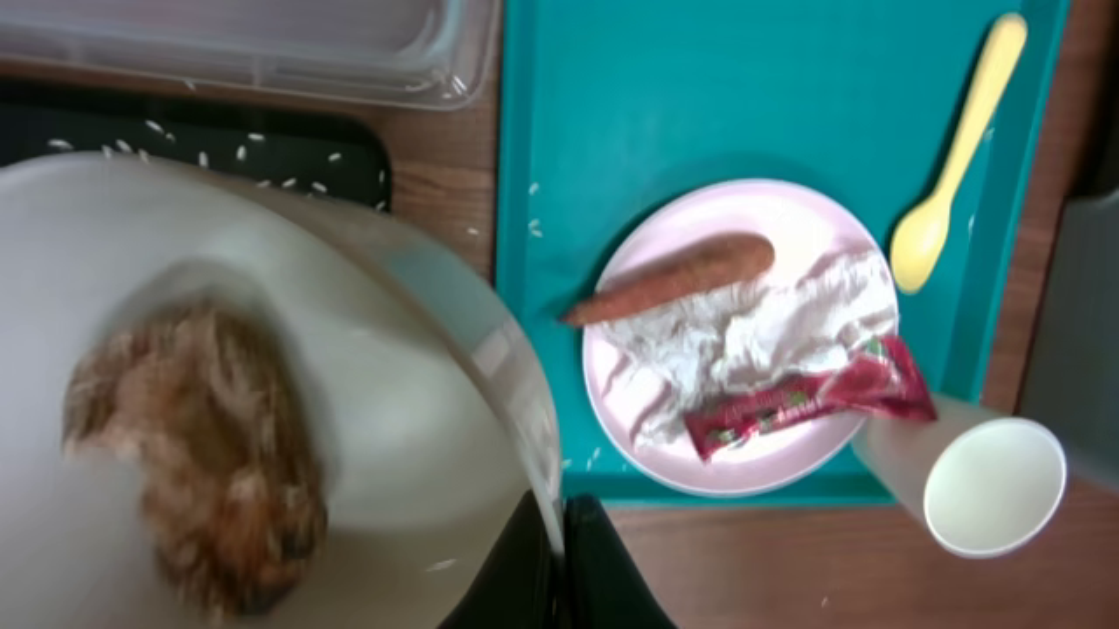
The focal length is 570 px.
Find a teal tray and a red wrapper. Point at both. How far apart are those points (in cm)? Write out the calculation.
Teal tray: at (670, 96), depth ≈ 31.0 cm
Red wrapper: at (876, 387), depth ≈ 31.2 cm
Offset across the image ≈ 19.6 cm
Depth offset = 31.2 - 31.0 = 0.2 cm
Straight-line distance = sqrt(offset across the image^2 + depth offset^2) = sqrt(19.6^2 + 0.2^2) = 19.6 cm
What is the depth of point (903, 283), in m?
0.34
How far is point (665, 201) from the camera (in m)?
0.32
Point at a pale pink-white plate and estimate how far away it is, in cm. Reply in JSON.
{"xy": [778, 210], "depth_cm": 31.3}
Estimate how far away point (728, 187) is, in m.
0.30
